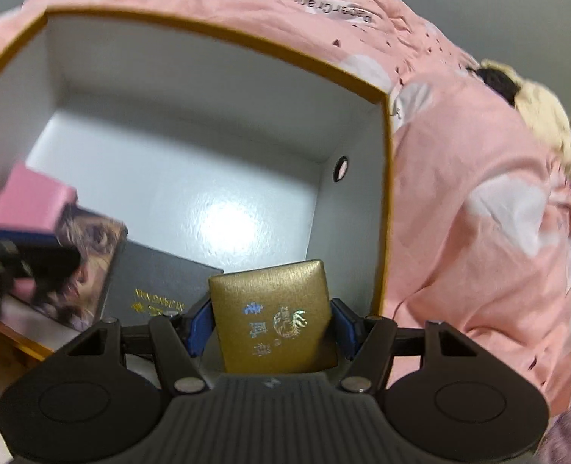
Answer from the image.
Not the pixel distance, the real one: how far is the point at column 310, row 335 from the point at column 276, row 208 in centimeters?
Close to 15.2 cm.
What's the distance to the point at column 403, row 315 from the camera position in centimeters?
23.4 cm, roughly.
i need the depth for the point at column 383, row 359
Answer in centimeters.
Close to 6.8 cm.
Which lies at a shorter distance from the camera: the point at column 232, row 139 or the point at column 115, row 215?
The point at column 115, row 215.
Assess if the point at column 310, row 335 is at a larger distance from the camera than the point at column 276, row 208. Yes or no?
No
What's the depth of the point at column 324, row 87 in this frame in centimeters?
I'd say 18.9 cm.
